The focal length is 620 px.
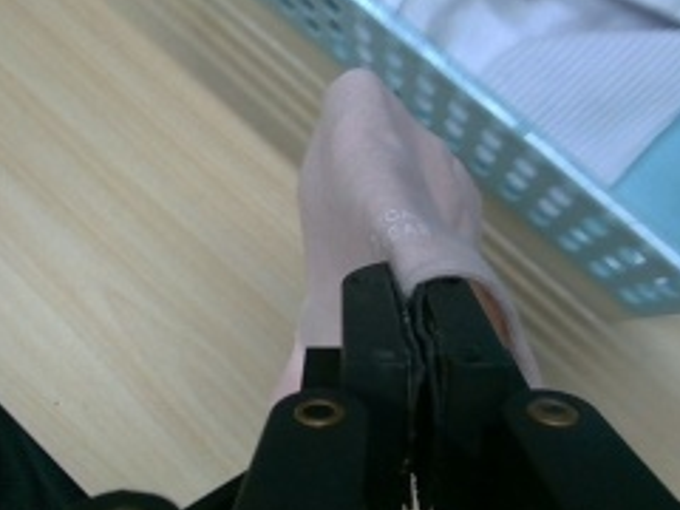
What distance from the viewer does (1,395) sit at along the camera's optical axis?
0.256 meters

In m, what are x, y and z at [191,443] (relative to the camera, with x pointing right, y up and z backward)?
(-0.060, -0.077, -0.248)

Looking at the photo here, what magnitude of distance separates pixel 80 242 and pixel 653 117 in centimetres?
24.6

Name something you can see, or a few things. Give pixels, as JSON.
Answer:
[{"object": "pale pink sock", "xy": [386, 199]}]

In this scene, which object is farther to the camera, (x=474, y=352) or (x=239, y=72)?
(x=239, y=72)

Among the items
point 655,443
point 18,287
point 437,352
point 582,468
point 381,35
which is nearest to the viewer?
point 582,468

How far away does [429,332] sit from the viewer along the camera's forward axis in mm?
88

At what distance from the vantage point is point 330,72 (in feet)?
0.904

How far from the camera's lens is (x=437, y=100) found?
209 millimetres

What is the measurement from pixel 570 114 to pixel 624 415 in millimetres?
122

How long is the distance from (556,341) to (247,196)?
142mm

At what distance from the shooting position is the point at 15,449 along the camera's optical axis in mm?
254

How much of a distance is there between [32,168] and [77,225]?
35 mm

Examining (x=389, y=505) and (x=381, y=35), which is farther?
(x=381, y=35)

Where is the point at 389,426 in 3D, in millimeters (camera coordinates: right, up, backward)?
(6, -22, -78)

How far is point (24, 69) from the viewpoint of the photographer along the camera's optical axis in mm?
286

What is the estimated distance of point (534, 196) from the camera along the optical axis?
0.216 meters

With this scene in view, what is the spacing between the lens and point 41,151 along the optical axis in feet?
0.910
